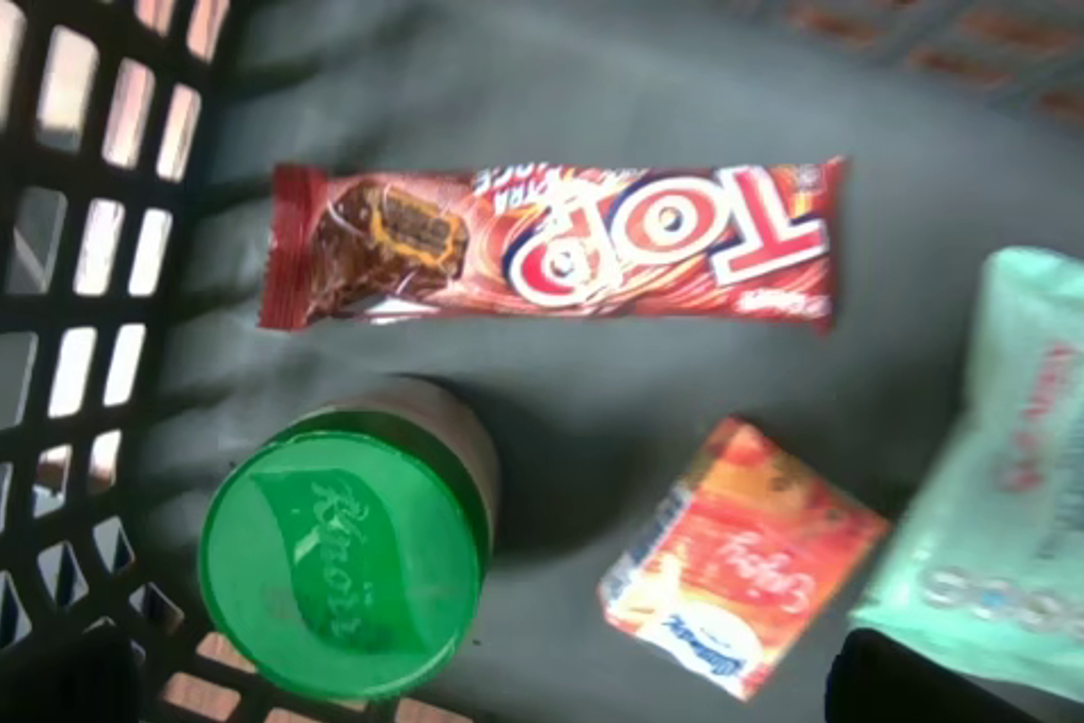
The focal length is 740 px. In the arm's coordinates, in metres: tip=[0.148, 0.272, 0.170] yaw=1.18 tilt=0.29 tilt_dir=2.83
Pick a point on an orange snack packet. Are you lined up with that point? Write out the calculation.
Orange snack packet: at (753, 546)
Where the gripper would land: (481, 496)
Error right in the picture ≈ 0.079 m
Error up in the picture ≈ -0.026 m
Picture right, in the arm's axes = (cos(yaw), sin(yaw)) = (cos(1.18), sin(1.18)) = (0.381, 0.925)
Picture up, in the arm's axes = (-sin(yaw), cos(yaw)) = (-0.925, 0.381)
Move = error right × picture right + error up × picture up = 0.079 × (0.381, 0.925) + (-0.026) × (-0.925, 0.381) = (0.054, 0.063) m
Goal = tip + move = (0.148, 0.272) + (0.054, 0.063) = (0.202, 0.335) m
Distance to move = √(0.054² + 0.063²) = 0.083 m
Lined up (within 0.02 m)? 0.083 ≥ 0.02, so no
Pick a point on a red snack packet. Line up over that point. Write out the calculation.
Red snack packet: at (526, 239)
Where the gripper would land: (481, 496)
Error right in the picture ≈ 0.011 m
Error up in the picture ≈ 0.062 m
Picture right, in the arm's axes = (cos(yaw), sin(yaw)) = (cos(1.18), sin(1.18)) = (0.381, 0.925)
Picture up, in the arm's axes = (-sin(yaw), cos(yaw)) = (-0.925, 0.381)
Move = error right × picture right + error up × picture up = 0.011 × (0.381, 0.925) + 0.062 × (-0.925, 0.381) = (-0.053, 0.034) m
Goal = tip + move = (0.148, 0.272) + (-0.053, 0.034) = (0.095, 0.306) m
Distance to move = √((-0.053)² + 0.034²) = 0.063 m
Lined up to begin with (within 0.02 m)? 0.063 ≥ 0.02, so no
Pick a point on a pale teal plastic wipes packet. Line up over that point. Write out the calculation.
Pale teal plastic wipes packet: at (1021, 571)
Where the gripper would land: (481, 496)
Error right in the picture ≈ 0.162 m
Error up in the picture ≈ -0.035 m
Picture right, in the arm's axes = (cos(yaw), sin(yaw)) = (cos(1.18), sin(1.18)) = (0.381, 0.925)
Picture up, in the arm's axes = (-sin(yaw), cos(yaw)) = (-0.925, 0.381)
Move = error right × picture right + error up × picture up = 0.162 × (0.381, 0.925) + (-0.035) × (-0.925, 0.381) = (0.094, 0.137) m
Goal = tip + move = (0.148, 0.272) + (0.094, 0.137) = (0.242, 0.409) m
Distance to move = √(0.094² + 0.137²) = 0.166 m
Lined up to begin with (within 0.02 m)? 0.166 ≥ 0.02, so no
